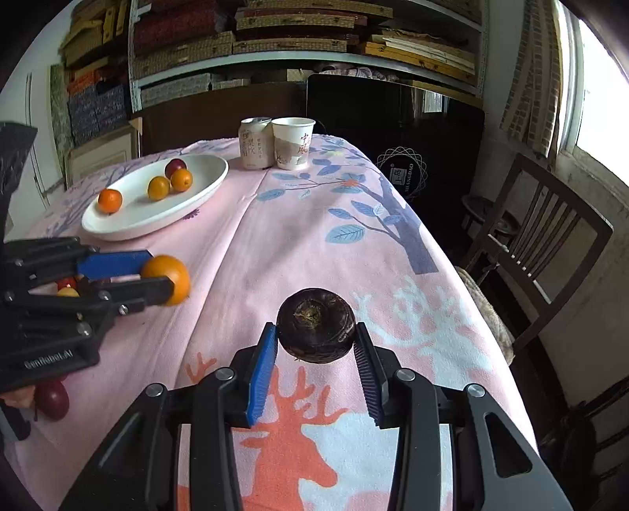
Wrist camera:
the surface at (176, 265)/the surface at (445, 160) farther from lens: the surface at (445, 160)
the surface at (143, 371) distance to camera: 134 mm
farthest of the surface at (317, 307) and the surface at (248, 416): the surface at (317, 307)
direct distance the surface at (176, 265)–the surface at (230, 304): 58 mm
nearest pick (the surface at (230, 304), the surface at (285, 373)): the surface at (285, 373)
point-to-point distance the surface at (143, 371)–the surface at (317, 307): 142 mm
